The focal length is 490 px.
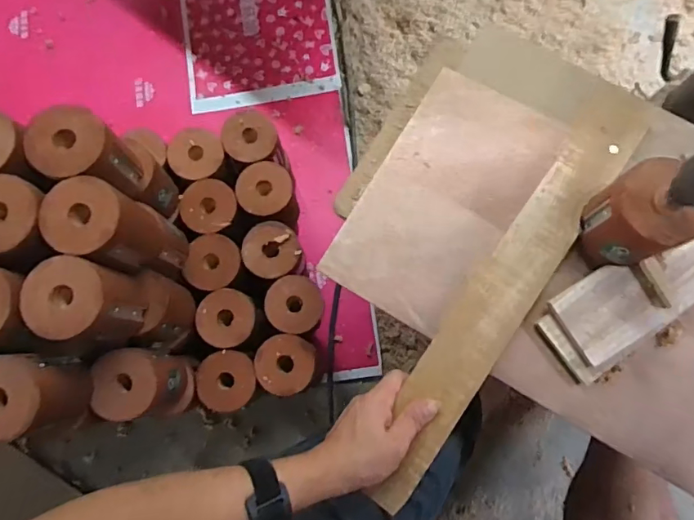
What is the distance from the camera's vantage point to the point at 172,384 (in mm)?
586

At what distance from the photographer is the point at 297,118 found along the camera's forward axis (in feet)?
2.999

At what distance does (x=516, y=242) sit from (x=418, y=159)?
0.139 metres

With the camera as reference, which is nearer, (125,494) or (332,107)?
(125,494)

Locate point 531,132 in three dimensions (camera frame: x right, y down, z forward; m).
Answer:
(0.202, -0.139, 0.540)

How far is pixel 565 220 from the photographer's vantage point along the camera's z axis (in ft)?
1.657

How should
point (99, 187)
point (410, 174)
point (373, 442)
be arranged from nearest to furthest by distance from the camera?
1. point (373, 442)
2. point (99, 187)
3. point (410, 174)

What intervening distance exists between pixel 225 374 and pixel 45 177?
30.7 centimetres

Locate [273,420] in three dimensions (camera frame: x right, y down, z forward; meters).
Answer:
(-0.123, 0.268, 0.820)

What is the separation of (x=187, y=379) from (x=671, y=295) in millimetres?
561

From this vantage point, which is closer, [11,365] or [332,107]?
[11,365]

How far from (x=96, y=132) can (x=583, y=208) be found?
0.496 metres

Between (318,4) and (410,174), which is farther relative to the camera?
(318,4)

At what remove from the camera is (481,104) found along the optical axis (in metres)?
0.559

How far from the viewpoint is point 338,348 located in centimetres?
83.1

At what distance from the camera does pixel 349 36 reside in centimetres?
93.2

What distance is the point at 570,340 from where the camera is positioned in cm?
48.3

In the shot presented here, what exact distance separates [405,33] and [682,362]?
720 millimetres

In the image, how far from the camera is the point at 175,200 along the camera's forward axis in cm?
67.8

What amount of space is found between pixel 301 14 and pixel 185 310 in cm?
61.2

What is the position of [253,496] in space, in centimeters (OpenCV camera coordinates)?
(-7.4, 18.9, 38.9)

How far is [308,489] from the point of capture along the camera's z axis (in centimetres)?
40.8

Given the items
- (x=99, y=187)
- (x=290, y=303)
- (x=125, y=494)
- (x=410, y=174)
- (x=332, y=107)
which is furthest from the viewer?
(x=332, y=107)
